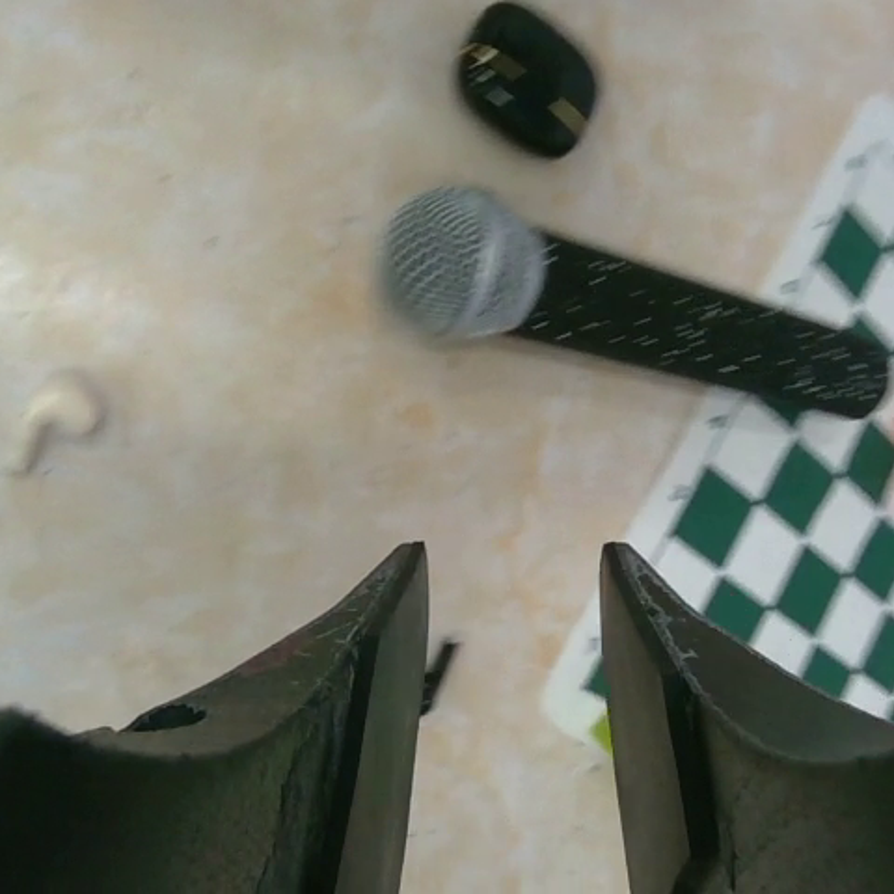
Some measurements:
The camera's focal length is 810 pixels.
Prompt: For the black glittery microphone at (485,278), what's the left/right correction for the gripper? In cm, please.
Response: 1.2 centimeters to the left

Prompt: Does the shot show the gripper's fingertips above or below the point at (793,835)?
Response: above

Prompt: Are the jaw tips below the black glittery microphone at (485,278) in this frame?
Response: yes

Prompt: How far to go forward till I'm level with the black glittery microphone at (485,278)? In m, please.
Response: 0.120 meters

